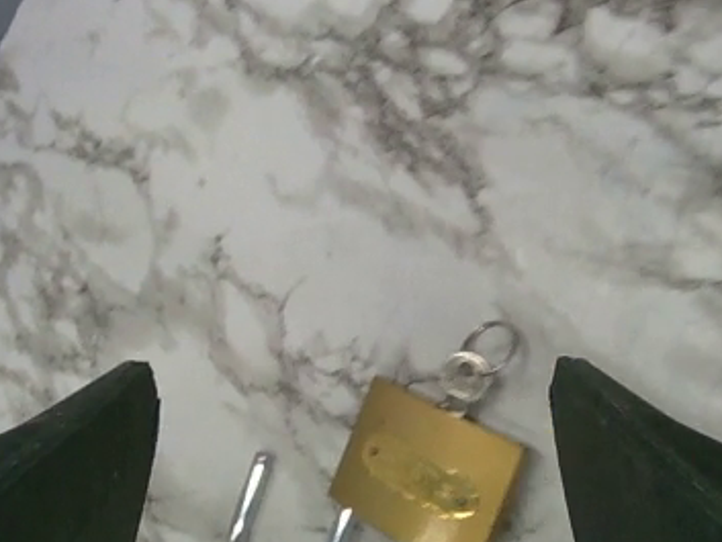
How far is the point at 383,365 from the point at 377,248 (cm)? Leave out the unit. 4.9
Find the depth of the point at 600,432. (in cm) Leave out the unit. 11.2
How far back from the lens is the point at 440,281 (cm)? Leave out the unit. 31.7
Please tell me the depth of the point at 383,365 as seen from the camera. (in cm) Leave out the unit. 32.2
Please identify which of the point at 628,324 and the point at 170,536 is nearest the camera. point at 628,324
Give me the direct distance from the point at 440,281 to the point at 170,536. (in cm) Leave out the unit. 17.0
Depth to the point at 377,248, please. (in cm) Leave out the unit. 33.5
Estimate the camera's range to the point at 600,246. (in cm) Leave out the unit. 28.5
